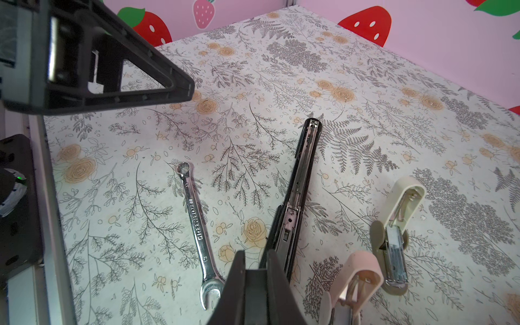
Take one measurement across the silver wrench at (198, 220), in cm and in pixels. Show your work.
Actual size ≈ 14.9 cm
Opposite edges: (187, 163), (212, 291)
Size in the image = sqrt((212 - 187)^2 + (291 - 163)^2) = 130 px
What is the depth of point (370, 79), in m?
0.393
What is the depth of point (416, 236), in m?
0.221
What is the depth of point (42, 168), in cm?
25.1
